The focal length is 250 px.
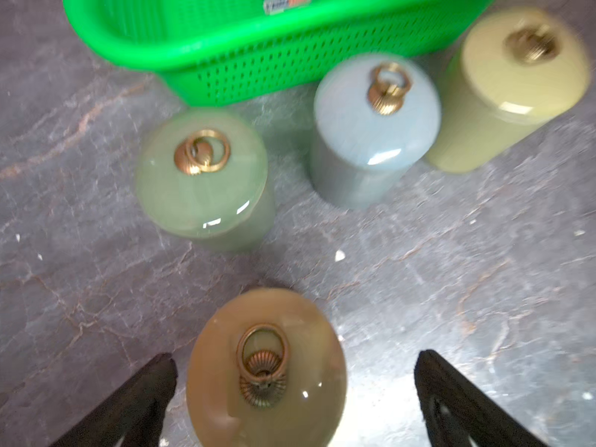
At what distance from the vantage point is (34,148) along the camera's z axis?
0.24 meters

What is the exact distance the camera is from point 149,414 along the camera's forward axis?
0.269ft

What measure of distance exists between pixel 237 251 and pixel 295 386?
121 mm

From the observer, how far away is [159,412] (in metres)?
0.09

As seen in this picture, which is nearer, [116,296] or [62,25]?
[116,296]

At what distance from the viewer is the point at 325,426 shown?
114 millimetres

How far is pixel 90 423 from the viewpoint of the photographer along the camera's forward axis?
6.2 centimetres

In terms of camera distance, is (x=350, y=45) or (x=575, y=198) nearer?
(x=350, y=45)

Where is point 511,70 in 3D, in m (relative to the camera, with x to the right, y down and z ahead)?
(0.133, -0.089, 0.157)

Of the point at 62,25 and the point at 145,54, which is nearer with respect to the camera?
the point at 145,54

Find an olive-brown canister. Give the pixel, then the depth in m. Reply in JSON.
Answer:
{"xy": [265, 371], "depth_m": 0.112}

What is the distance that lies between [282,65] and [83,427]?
0.23m

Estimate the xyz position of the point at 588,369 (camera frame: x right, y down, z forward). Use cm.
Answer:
(23.3, 11.0, 20.5)

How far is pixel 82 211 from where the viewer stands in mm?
229

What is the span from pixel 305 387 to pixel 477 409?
0.07 meters

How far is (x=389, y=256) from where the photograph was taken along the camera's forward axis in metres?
0.22

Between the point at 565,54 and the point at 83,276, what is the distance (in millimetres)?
386

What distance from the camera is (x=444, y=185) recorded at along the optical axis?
239 mm
